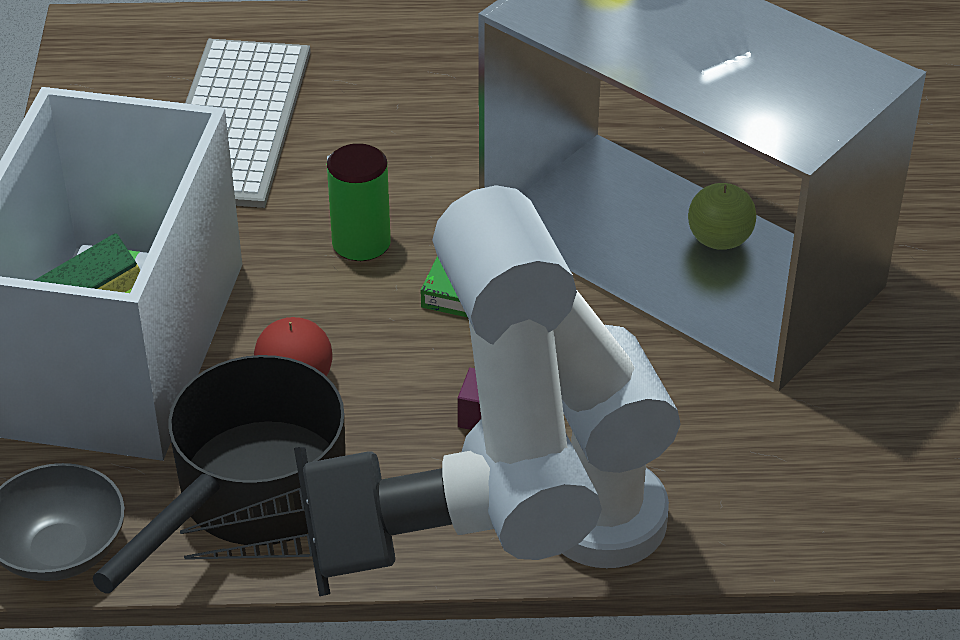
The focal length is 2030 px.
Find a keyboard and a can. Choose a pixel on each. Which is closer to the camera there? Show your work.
Keyboard: pixel (251, 105), depth ≈ 244.6 cm
Can: pixel (359, 201), depth ≈ 220.4 cm
Depths: 220.4 < 244.6
Answer: can
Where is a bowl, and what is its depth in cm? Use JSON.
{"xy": [58, 521], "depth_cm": 199.0}
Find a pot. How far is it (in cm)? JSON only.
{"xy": [240, 442], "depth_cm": 206.6}
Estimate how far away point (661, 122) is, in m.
2.449
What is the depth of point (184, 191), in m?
2.017
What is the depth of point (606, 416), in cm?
180.7
